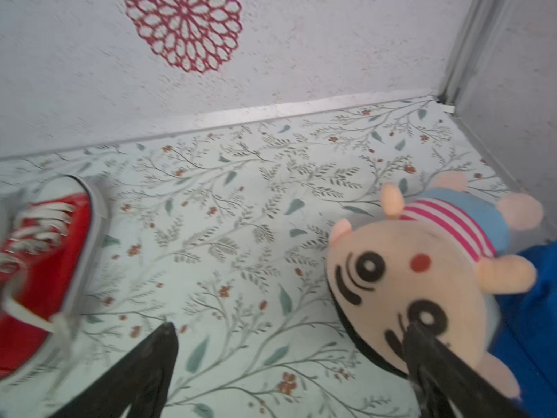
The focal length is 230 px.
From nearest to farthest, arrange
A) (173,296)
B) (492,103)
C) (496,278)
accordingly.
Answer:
1. (496,278)
2. (173,296)
3. (492,103)

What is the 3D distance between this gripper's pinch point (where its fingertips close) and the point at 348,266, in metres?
0.099

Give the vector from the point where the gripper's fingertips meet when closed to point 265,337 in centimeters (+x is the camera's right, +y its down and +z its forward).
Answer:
(-1.8, 6.8, 13.8)

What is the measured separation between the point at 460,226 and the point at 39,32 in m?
0.625

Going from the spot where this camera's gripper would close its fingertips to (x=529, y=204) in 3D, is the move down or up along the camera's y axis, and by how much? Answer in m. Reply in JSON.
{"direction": "up", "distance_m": 0.052}

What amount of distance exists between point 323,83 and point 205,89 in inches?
8.95

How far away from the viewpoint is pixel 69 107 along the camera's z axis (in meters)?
0.470

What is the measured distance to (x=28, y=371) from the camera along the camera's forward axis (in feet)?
0.829

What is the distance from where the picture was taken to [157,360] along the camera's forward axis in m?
0.086

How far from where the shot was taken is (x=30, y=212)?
339 millimetres

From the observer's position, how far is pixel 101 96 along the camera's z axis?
0.456m

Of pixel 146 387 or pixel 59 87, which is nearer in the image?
pixel 146 387

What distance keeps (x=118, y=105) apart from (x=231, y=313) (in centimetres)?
44.7

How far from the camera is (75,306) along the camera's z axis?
28.8 centimetres

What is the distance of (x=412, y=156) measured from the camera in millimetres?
346

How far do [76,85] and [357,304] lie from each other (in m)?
0.573

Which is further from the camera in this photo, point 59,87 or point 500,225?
point 59,87

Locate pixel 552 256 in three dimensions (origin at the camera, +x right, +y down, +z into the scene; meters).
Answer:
(0.237, 0.038, 0.188)

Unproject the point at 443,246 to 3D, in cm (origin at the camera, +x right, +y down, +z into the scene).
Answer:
(11.8, 2.5, 16.0)

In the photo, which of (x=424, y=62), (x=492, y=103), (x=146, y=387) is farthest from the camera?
(x=424, y=62)

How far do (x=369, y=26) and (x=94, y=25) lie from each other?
44.5 centimetres

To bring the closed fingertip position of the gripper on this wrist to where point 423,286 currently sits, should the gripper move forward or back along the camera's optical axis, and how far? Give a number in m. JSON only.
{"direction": "forward", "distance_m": 0.052}

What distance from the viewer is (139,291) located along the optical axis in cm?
28.5

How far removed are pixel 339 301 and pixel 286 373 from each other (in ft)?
0.281

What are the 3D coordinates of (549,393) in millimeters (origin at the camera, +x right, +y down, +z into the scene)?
(203, 128, 165)

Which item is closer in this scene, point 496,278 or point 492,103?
point 496,278

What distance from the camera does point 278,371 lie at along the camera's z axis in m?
0.216
